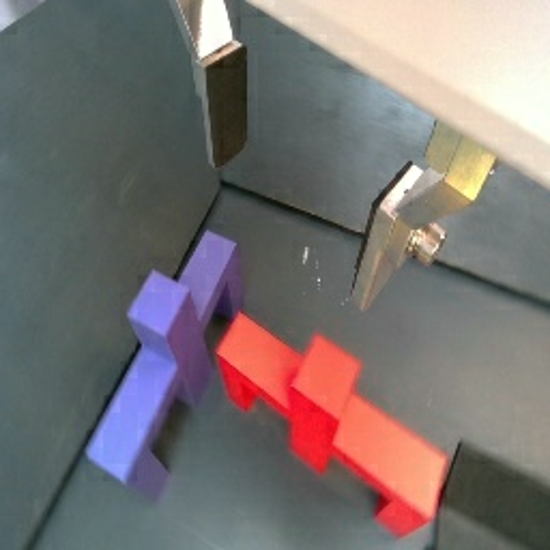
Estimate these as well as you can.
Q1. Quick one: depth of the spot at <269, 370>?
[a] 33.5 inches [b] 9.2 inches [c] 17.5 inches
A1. [b] 9.2 inches

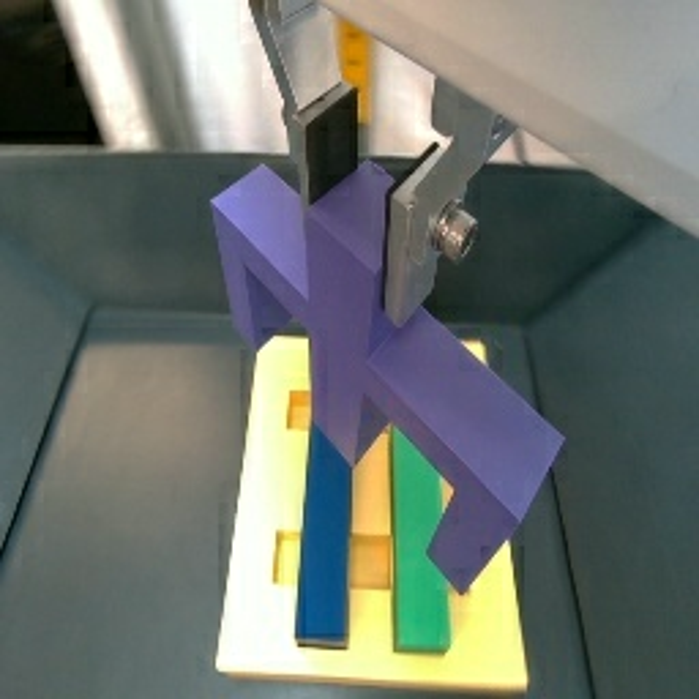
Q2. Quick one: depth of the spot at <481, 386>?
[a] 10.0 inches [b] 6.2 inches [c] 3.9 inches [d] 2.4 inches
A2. [b] 6.2 inches

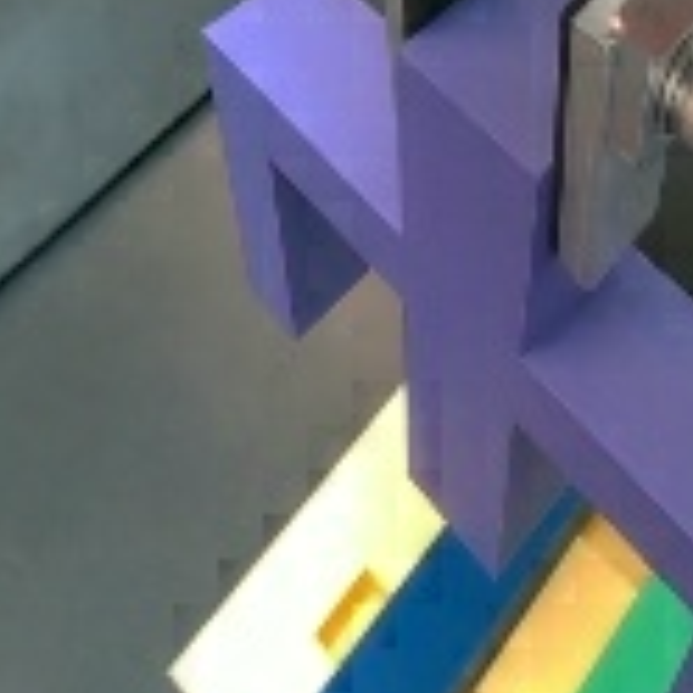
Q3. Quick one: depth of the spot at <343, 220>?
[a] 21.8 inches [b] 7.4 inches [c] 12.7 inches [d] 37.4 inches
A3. [b] 7.4 inches

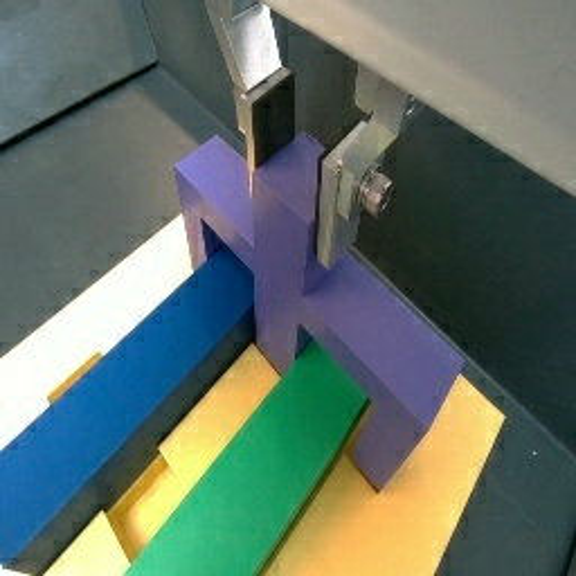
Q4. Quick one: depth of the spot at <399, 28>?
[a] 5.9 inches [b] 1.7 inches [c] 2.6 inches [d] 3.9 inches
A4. [c] 2.6 inches

